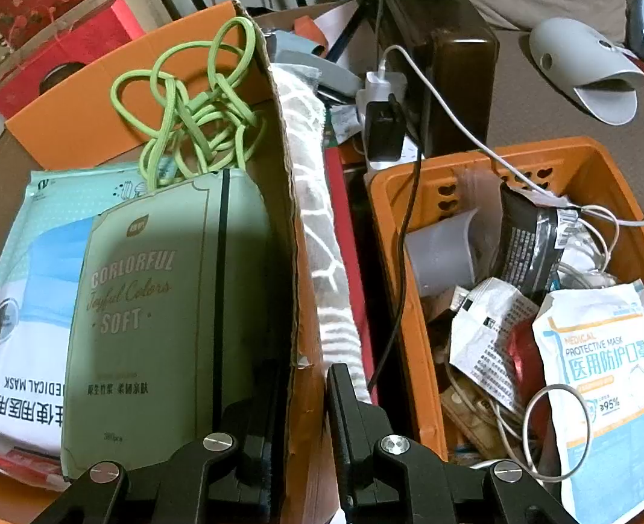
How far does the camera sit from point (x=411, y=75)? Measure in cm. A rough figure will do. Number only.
41
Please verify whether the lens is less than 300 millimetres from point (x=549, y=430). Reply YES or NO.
YES
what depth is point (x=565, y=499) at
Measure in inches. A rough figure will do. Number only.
6
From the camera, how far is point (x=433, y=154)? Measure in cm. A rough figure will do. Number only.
44
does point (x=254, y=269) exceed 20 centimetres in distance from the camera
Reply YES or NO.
NO
